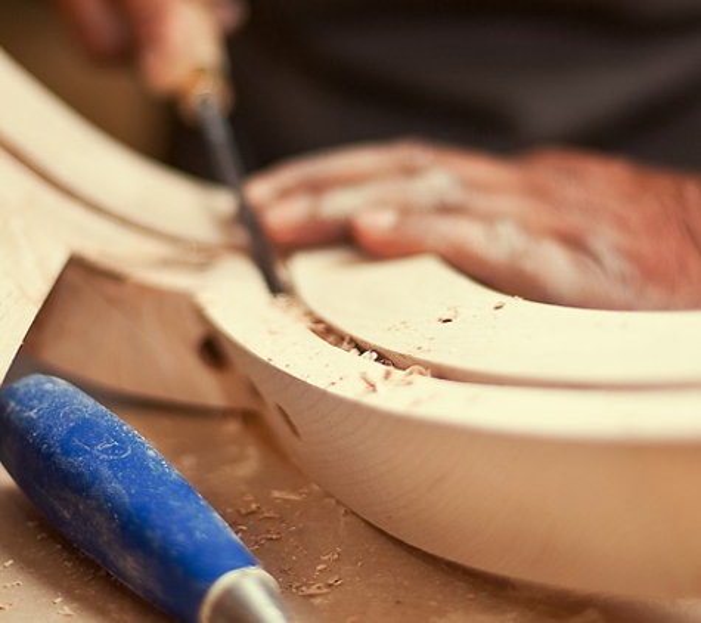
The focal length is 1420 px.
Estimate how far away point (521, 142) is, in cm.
57.2
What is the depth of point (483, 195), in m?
0.461
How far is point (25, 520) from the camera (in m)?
0.355
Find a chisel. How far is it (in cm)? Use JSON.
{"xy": [228, 158], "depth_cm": 49.7}
